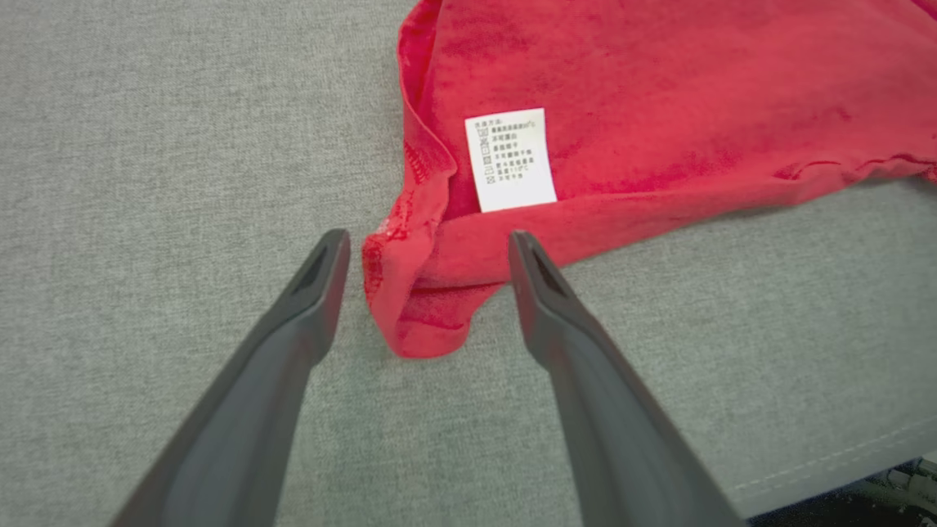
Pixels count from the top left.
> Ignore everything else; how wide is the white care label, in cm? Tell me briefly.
2.6 cm, roughly.
